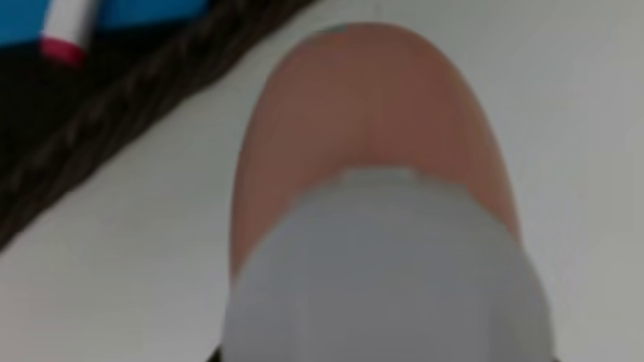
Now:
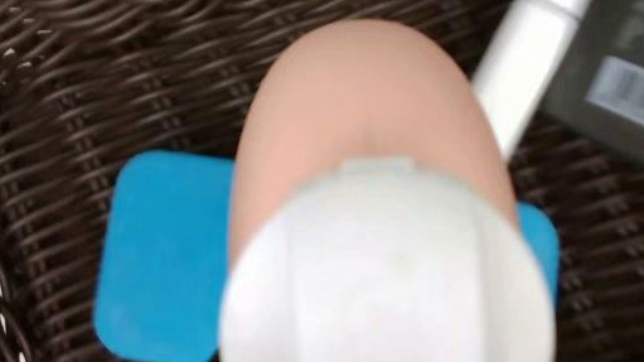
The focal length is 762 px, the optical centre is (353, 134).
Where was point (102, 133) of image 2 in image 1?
out of view
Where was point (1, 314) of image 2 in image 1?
out of view
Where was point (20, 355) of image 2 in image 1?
out of view
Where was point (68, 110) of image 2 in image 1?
out of view
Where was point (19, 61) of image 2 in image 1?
out of view
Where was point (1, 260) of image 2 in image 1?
out of view
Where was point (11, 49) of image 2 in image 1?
out of view
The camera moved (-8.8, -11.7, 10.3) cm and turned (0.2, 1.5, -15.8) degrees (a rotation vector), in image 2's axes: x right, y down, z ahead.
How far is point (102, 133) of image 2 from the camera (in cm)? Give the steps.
Same point in image 1: out of view, so can't triangulate
Depth by eye ≈ 20.3 cm
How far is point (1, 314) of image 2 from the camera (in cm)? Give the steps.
Same point in image 1: out of view, so can't triangulate
Depth by eye ≈ 19.5 cm
